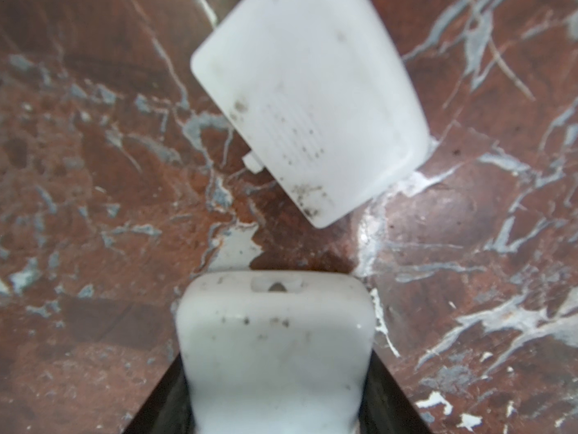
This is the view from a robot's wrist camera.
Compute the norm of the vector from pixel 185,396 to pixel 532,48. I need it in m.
0.119 metres.

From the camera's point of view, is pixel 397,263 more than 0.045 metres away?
Yes.

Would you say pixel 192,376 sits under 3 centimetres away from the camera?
No.

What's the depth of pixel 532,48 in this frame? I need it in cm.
6.1 centimetres.

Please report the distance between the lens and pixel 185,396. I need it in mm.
80 millimetres.

